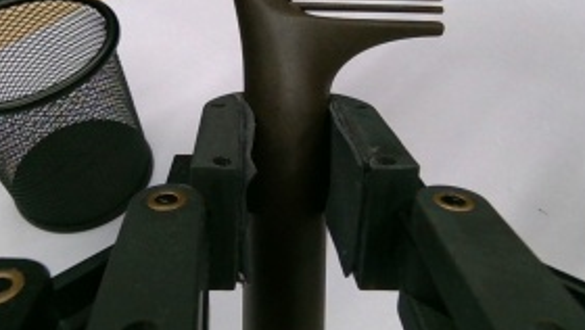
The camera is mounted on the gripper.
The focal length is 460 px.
distance from camera to point (439, 318) = 69 millimetres
point (583, 209) z distance from camera = 262 millimetres
point (159, 99) to point (439, 318) straight line = 276 millimetres
point (159, 99) depth value = 311 millimetres
point (343, 278)–point (260, 266) distance = 149 millimetres
Euclidean distance point (583, 209) to point (276, 226) = 235 millimetres
deeper of point (260, 266) and point (343, 278) = point (343, 278)
